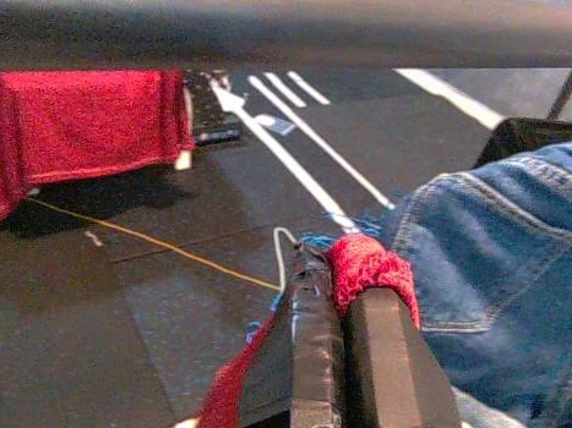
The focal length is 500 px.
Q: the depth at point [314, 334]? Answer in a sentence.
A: Point [314, 334] has a depth from the camera of 2.9 inches.
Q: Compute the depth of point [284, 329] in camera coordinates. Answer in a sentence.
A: From the lens, point [284, 329] is about 3.0 inches away.
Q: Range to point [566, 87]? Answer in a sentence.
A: Looking through the camera, point [566, 87] is about 33.8 inches away.
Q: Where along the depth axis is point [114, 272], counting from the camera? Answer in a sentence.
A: Point [114, 272] is at a depth of 45.5 inches.
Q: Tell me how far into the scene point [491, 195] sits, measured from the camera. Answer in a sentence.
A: The z-distance from the camera to point [491, 195] is 14.8 inches.
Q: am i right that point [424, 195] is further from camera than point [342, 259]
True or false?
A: true
